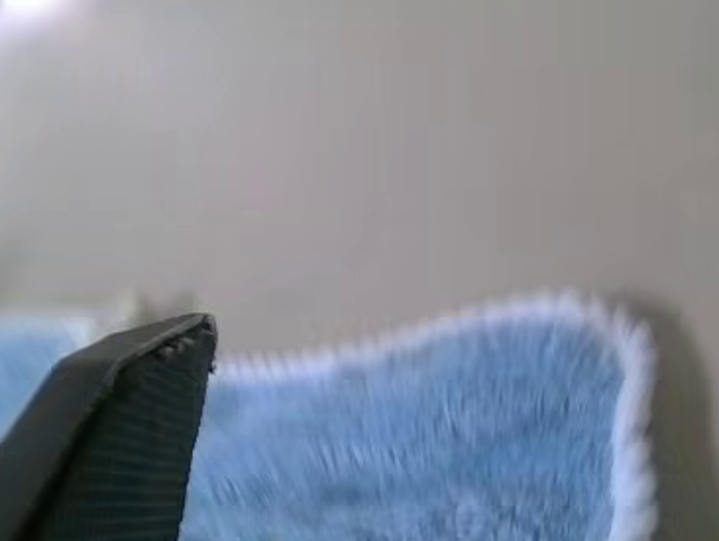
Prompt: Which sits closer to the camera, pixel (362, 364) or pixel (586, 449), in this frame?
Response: Pixel (586, 449).

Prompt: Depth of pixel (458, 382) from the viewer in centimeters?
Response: 17.2 cm.

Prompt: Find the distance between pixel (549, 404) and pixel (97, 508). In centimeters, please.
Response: 10.6 cm.

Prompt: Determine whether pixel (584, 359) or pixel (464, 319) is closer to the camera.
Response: Pixel (584, 359).

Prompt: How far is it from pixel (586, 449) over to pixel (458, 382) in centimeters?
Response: 3.6 cm.

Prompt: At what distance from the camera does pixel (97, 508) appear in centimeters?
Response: 6.7 cm.

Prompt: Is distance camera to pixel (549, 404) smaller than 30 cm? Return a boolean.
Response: True

